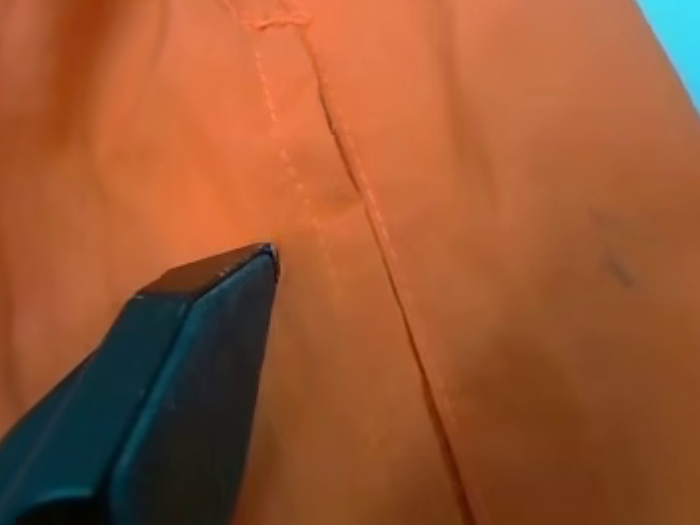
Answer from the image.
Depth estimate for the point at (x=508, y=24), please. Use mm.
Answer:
103
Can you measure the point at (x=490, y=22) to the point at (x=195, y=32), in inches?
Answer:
1.7
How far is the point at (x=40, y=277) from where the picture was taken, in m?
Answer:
0.102
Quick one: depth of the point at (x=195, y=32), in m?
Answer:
0.116
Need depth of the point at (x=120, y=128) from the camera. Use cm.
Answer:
11.5
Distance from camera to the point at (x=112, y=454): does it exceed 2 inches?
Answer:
Yes.
